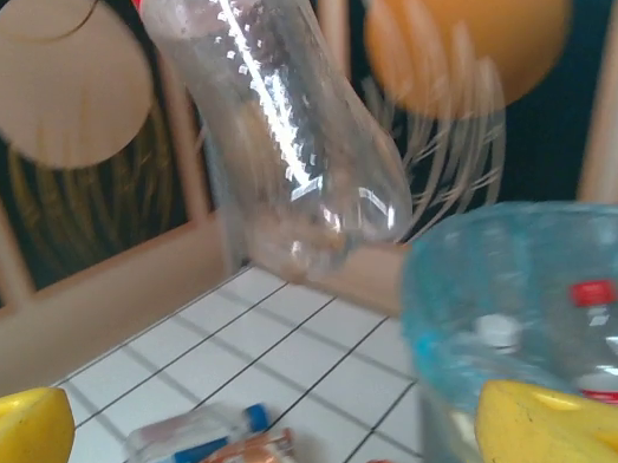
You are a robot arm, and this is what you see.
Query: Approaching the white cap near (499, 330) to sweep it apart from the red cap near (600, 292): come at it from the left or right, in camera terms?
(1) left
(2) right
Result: (2) right
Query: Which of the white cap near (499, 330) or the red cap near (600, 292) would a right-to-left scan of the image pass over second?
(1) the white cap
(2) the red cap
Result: (1) the white cap
